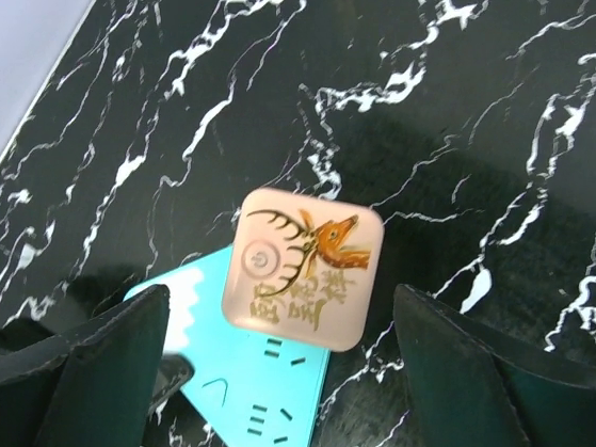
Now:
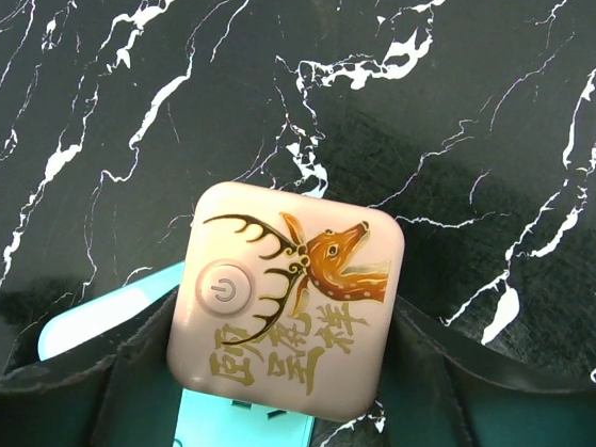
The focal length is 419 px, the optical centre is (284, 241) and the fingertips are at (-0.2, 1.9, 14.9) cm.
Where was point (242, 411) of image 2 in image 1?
[272, 359]
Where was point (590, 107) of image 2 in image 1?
[550, 125]
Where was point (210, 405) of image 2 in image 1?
[249, 352]
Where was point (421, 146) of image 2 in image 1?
[415, 157]
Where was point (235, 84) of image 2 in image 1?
[267, 108]
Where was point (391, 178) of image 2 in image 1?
[391, 182]
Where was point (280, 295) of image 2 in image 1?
[297, 264]
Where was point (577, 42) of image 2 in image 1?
[540, 72]
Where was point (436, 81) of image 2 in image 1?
[427, 105]
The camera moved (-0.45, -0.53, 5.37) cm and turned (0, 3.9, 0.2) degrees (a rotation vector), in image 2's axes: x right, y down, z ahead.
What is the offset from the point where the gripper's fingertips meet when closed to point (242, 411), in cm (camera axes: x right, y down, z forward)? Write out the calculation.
In image 1: (272, 359)
Lens distortion: small
Without the rotation = (272, 359) rotated by (0, -3.9, -0.2) degrees = (244, 360)
Parallax in y = 360 - 411 = -51 px
Pixels from centre = 360 - 241 = 119 px
Depth = (focal length * move down - pixels from centre * move ahead) / parallax = (419 * (-0.53) - 119 * 5.37) / (-51) = (-222.07 - 639.03) / (-51) = -861.1 / (-51) = 16.9 cm
Right of the camera = (x - centre x) * depth / focal length = (242 - 284) * 16.9 / 419 = -1.7 cm
Down from the camera = (y - centre y) * depth / focal length = (411 - 241) * 16.9 / 419 = 6.9 cm
Offset = (right, down, depth) - fingertips = (-1.7, 6.9, 16.9) - (-0.2, 1.9, 14.9) = (-1.5, 5.0, 2.0) cm
Would the fingertips close on that exact spot? no
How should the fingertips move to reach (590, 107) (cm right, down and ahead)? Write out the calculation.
In image 1: (550, 125)
Lens distortion: small
Without the rotation = (550, 125) rotated by (0, -3.9, -0.2) degrees = (511, 129)
Parallax in x = 511 - 590 = -79 px
Pixels from centre = 511 - 284 = 227 px
Depth = (focal length * move right - pixels from centre * move ahead) / parallax = (419 * (-0.45) - 227 * 5.37) / (-79) = (-188.55 - 1218.99) / (-79) = -1407.54 / (-79) = 17.8 cm
Right of the camera: about 13.2 cm
Down from the camera: about -5.8 cm
Offset = (right, down, depth) - fingertips = (13.2, -5.8, 17.8) - (-0.2, 1.9, 14.9) = (13.4, -7.7, 2.9) cm
Would the fingertips close on that exact spot? no
